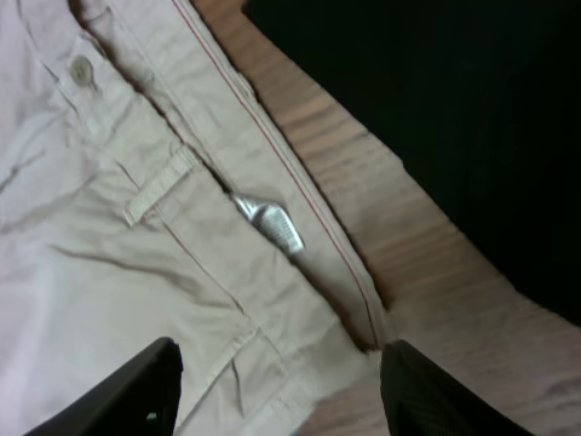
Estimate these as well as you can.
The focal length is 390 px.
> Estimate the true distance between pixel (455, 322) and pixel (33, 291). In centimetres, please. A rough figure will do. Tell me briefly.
It's about 28 centimeters.
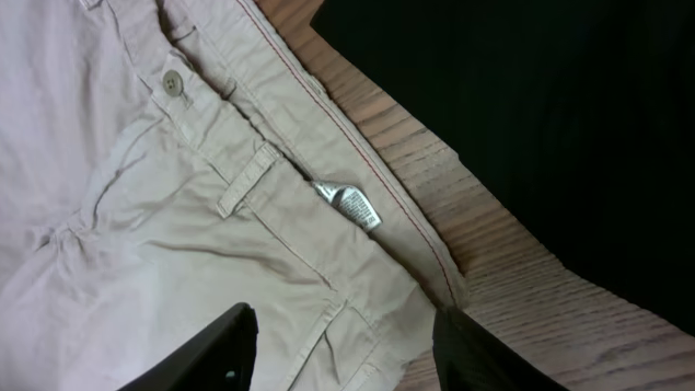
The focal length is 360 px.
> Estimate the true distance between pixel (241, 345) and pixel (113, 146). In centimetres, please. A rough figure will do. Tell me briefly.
It's about 24 centimeters.
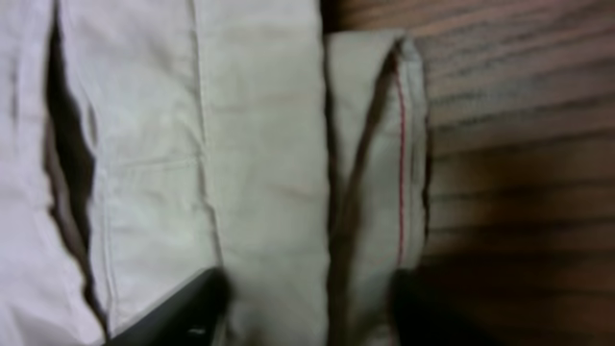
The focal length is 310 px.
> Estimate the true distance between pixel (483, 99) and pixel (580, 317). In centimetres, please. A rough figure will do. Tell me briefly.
It's about 6 centimeters.
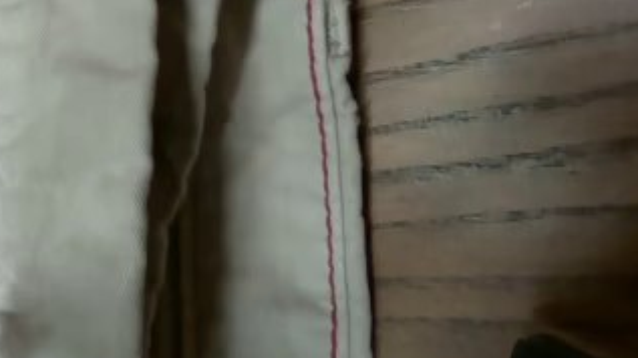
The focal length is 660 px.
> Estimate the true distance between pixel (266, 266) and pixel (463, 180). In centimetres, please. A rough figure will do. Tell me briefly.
It's about 4 centimeters.
